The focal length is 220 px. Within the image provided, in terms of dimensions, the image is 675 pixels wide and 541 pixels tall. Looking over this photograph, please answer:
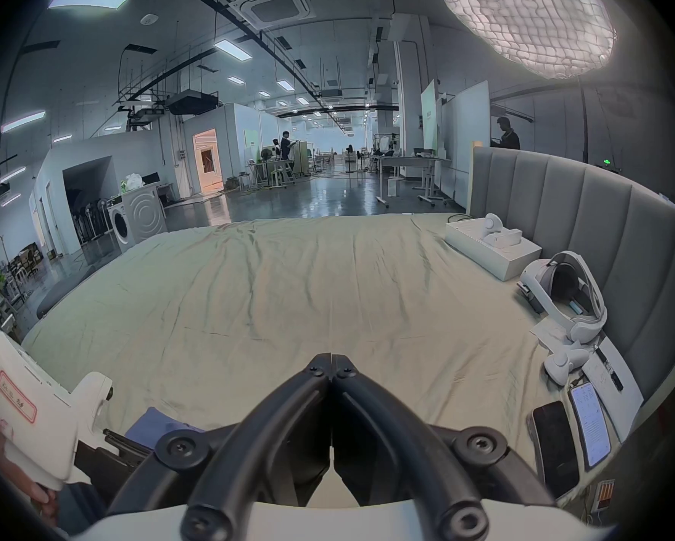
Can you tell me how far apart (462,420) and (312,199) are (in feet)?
13.081

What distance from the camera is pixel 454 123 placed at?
2.693 m

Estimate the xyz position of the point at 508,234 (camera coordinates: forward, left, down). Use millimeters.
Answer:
(534, -530, -106)

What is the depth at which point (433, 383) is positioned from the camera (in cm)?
28.0

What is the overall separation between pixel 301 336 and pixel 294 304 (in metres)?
0.096

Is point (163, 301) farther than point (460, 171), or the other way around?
point (460, 171)

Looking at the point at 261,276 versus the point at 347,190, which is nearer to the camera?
the point at 261,276

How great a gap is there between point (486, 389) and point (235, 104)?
8.225 meters

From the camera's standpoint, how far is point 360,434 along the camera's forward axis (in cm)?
6.5

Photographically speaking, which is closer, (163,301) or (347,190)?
(163,301)

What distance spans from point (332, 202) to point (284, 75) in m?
5.756

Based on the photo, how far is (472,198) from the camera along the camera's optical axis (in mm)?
923

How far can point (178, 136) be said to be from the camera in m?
5.215

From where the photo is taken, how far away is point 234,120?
17.537ft

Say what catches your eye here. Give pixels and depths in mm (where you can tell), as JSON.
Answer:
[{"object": "white box", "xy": [489, 249], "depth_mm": 517}, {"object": "white headset", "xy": [557, 293]}, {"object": "grey padded headboard", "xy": [596, 227]}, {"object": "sheet", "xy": [279, 288], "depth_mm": 519}]

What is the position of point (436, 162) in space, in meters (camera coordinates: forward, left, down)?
(3.702, -1.982, -2.121)

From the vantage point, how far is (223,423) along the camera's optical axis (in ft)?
0.744

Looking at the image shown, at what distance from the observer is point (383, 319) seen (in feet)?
1.343
